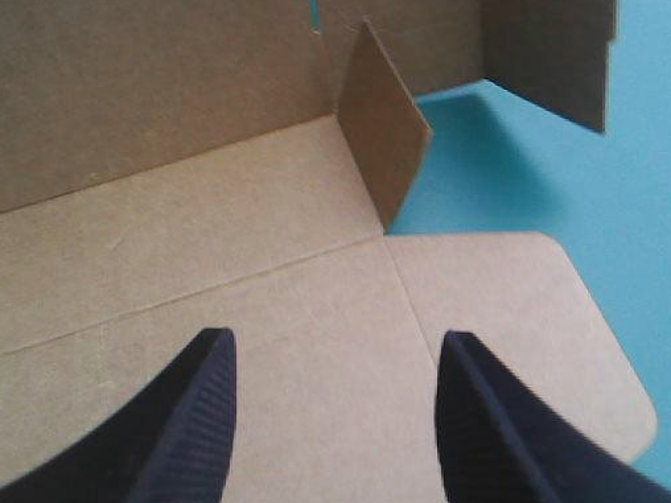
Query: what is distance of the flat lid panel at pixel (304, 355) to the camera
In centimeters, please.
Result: 37.3 cm
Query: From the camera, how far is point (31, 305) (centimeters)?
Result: 40.2 cm
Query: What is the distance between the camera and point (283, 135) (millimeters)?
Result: 446 mm
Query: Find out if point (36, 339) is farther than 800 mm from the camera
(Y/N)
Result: N
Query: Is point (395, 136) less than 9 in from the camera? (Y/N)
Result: N
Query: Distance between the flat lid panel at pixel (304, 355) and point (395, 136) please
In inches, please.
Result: 5.4 in
